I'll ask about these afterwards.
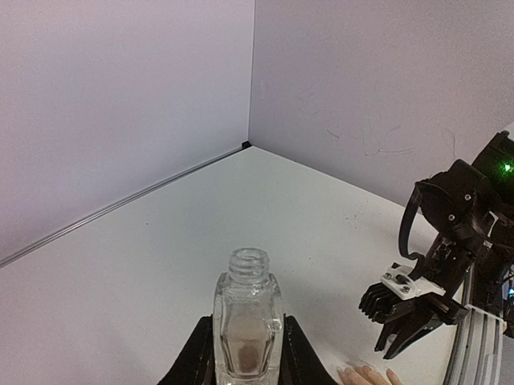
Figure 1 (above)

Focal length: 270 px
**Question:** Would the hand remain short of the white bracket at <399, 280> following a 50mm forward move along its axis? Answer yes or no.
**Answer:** yes

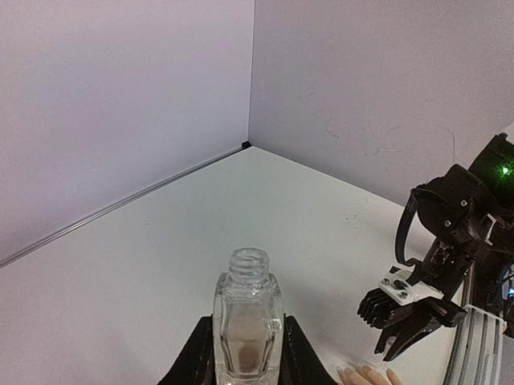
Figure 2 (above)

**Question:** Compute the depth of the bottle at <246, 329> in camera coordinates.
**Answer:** 77mm

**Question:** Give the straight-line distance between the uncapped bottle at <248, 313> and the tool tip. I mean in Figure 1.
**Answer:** 19mm

